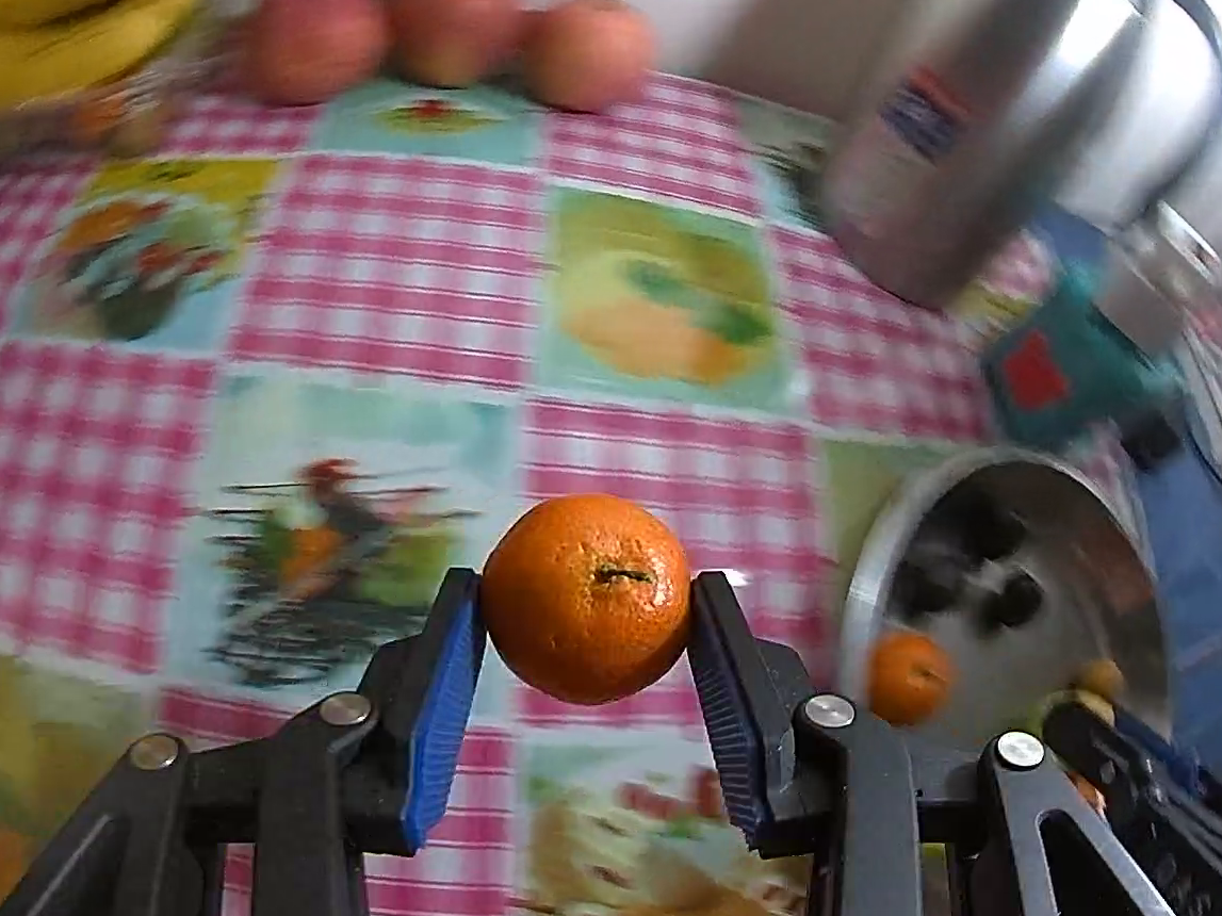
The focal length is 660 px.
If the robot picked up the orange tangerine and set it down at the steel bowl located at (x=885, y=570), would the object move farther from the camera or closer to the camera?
farther
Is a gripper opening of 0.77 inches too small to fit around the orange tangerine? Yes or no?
Yes
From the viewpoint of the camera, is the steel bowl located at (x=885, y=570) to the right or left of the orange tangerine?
right
